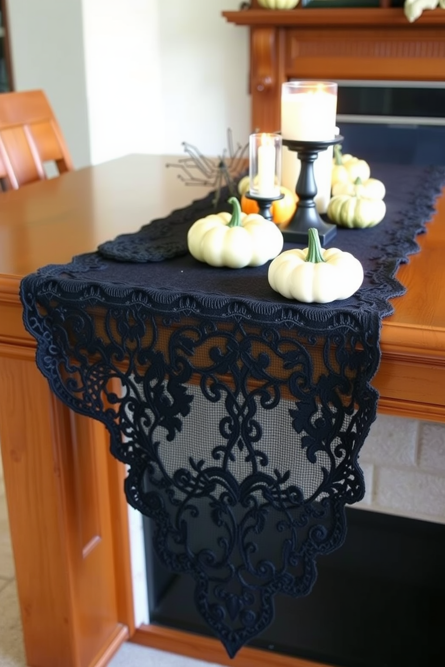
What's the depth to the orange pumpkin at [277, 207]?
153.2 cm
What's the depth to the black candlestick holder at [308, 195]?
147.7 cm
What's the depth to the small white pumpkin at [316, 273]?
123.2 cm
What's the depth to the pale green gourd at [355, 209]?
152.6 cm
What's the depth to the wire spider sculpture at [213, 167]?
210.4 cm
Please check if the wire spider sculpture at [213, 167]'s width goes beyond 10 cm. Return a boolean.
True
